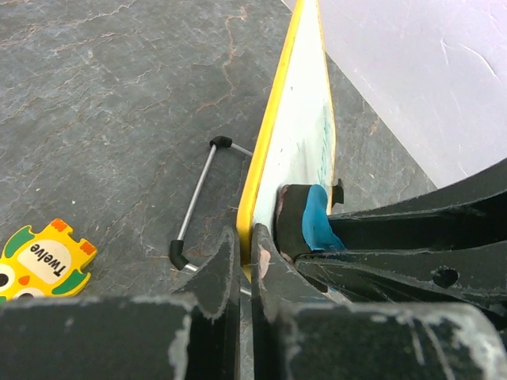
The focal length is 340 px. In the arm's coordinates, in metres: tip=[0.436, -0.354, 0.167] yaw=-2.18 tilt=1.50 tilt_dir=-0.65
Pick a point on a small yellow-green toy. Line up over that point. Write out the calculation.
Small yellow-green toy: pixel (36, 271)
Spot straight below the gripper: (153, 316)
Gap right in the image ≈ -0.083 m
Gap up in the image ≈ 0.012 m
Image right, in the arm's axes = (cos(yaw), sin(yaw)) = (cos(-2.18), sin(-2.18)) = (-0.572, -0.820)
Image up, in the arm's axes = (-sin(yaw), cos(yaw)) = (0.820, -0.572)
Move = gap right × image right + gap up × image up = -0.083 × (-0.572, -0.820) + 0.012 × (0.820, -0.572) = (0.057, 0.061) m
Target = tip + move = (0.436, -0.354) + (0.057, 0.061) = (0.493, -0.293) m
Distance to move = √(0.057² + 0.061²) = 0.083 m
Lined up before the move (within 0.02 m)? 0.083 ≥ 0.02, so no
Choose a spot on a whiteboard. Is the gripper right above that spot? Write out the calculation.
Whiteboard: pixel (295, 150)
Spot straight below the gripper: (153, 316)
Gap right in the image ≈ 0.041 m
Gap up in the image ≈ 0.075 m
Image right, in the arm's axes = (cos(yaw), sin(yaw)) = (cos(-2.18), sin(-2.18)) = (-0.572, -0.820)
Image up, in the arm's axes = (-sin(yaw), cos(yaw)) = (0.820, -0.572)
Move = gap right × image right + gap up × image up = 0.041 × (-0.572, -0.820) + 0.075 × (0.820, -0.572) = (0.038, -0.077) m
Target = tip + move = (0.436, -0.354) + (0.038, -0.077) = (0.474, -0.431) m
Distance to move = √(0.038² + (-0.077)²) = 0.086 m
Lined up (within 0.02 m)? 0.086 ≥ 0.02, so no
